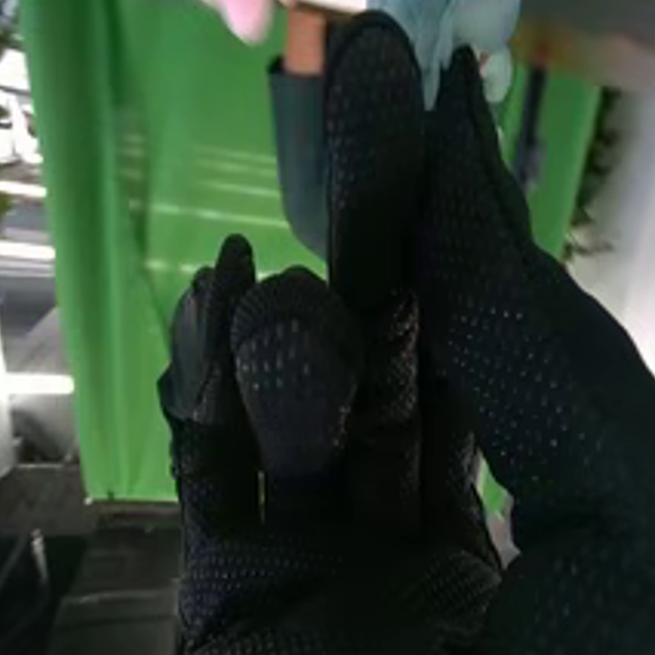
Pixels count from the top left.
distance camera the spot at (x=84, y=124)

1143 millimeters.

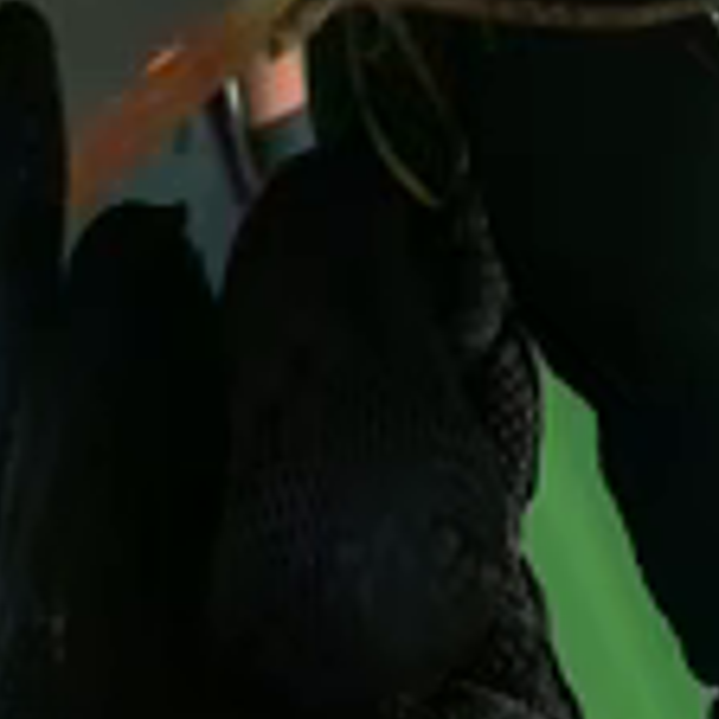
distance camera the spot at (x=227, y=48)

381 millimeters.

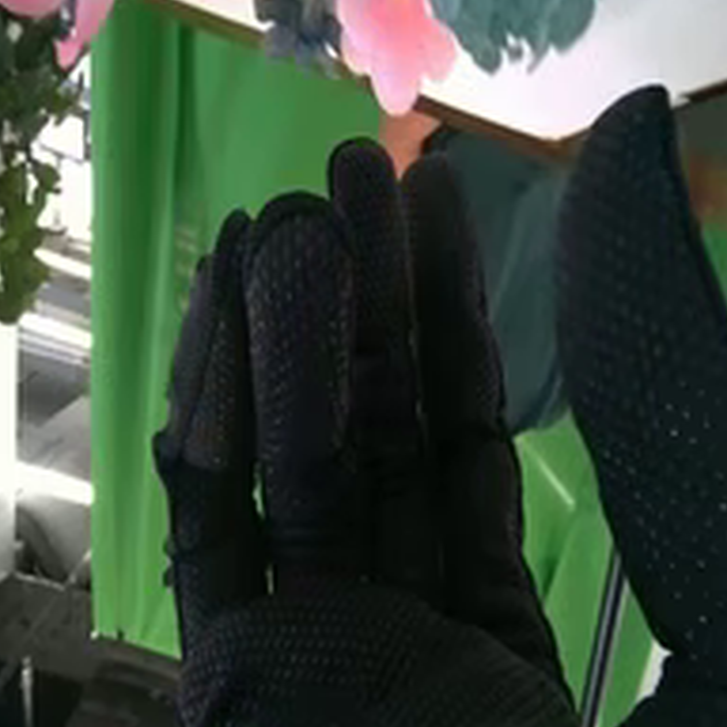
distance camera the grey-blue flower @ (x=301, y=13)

211 millimeters.

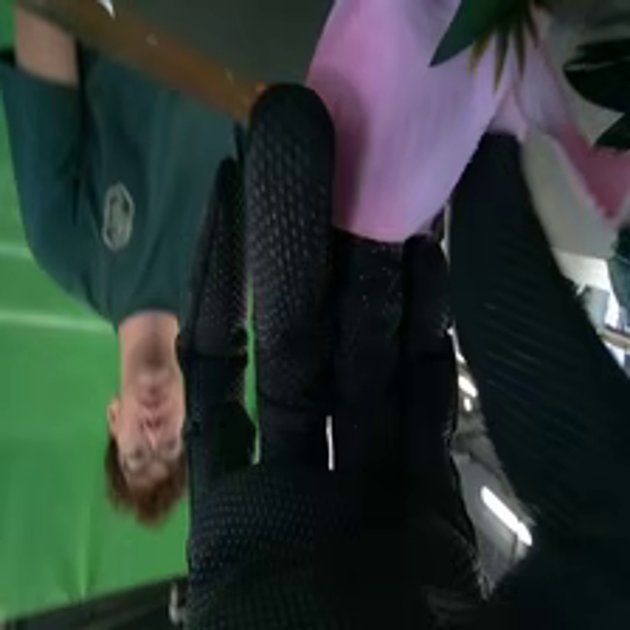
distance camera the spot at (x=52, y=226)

608 millimeters.

